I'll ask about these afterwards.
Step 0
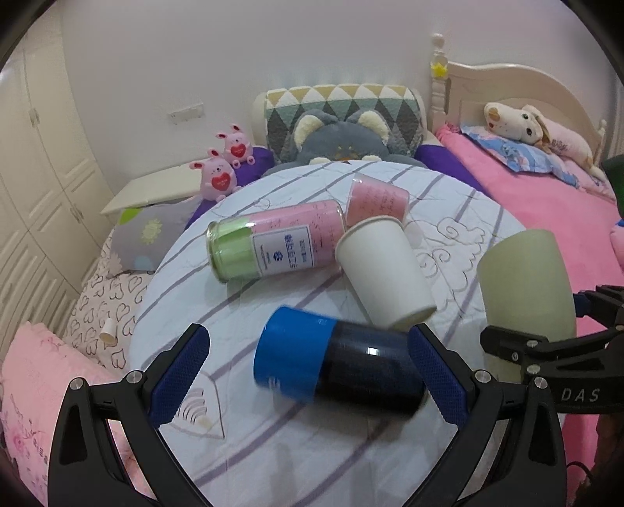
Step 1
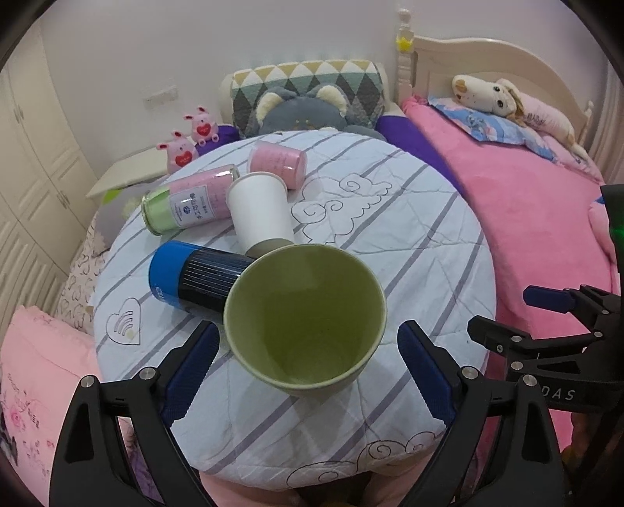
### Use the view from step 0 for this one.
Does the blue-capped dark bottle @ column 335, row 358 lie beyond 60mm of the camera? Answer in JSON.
{"answer": true}

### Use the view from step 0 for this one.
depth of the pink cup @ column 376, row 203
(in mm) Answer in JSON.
{"answer_mm": 251}

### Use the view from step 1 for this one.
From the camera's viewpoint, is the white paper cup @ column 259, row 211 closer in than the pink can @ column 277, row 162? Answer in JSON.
{"answer": true}

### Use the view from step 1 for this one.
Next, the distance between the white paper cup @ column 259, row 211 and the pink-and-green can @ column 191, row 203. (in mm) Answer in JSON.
{"answer_mm": 101}

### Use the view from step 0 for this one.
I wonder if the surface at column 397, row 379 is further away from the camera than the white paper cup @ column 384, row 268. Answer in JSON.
{"answer": false}

